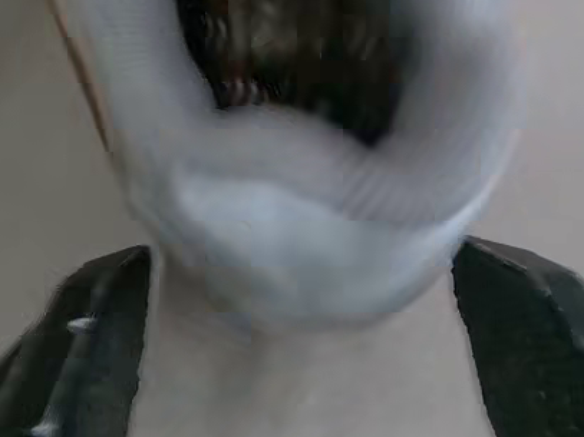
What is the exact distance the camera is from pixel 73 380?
0.211ft

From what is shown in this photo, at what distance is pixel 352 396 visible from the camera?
109mm

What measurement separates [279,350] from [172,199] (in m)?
0.06

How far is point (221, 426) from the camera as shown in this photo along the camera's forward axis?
0.345 feet

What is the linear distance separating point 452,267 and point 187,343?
5.1 cm

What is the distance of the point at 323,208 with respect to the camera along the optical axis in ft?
0.21

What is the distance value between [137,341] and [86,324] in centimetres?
2.2

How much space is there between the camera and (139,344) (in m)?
0.09

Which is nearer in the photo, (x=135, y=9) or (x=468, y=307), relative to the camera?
(x=135, y=9)

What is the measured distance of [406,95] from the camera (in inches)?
2.81

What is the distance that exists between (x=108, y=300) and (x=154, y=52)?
35 millimetres

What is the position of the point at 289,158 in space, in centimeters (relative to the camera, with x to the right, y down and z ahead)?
(-0.1, -0.7, 6.4)

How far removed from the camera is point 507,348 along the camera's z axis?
84mm

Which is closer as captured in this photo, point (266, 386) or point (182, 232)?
point (182, 232)

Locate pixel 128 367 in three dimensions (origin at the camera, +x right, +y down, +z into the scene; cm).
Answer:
(-2.5, 2.3, 8.5)

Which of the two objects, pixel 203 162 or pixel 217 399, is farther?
pixel 217 399

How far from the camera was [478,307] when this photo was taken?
0.306 feet

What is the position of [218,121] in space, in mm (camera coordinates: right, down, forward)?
(-9, -11, 65)

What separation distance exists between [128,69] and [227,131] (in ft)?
0.04

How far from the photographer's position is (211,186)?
0.201ft
